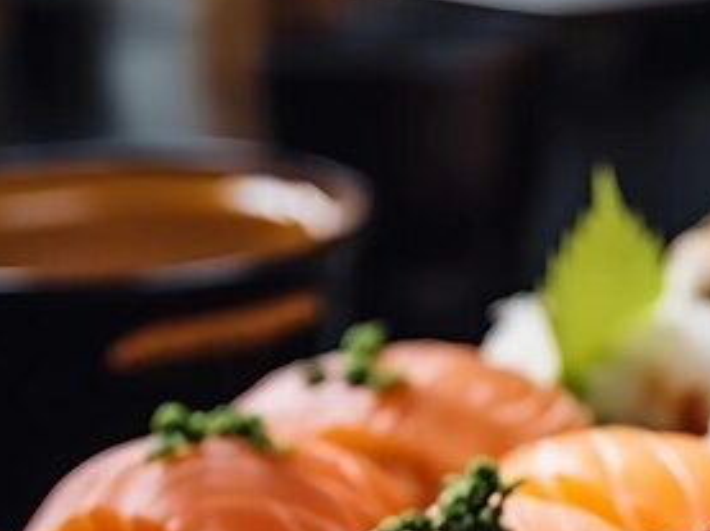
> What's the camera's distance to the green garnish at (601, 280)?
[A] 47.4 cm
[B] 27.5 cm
A
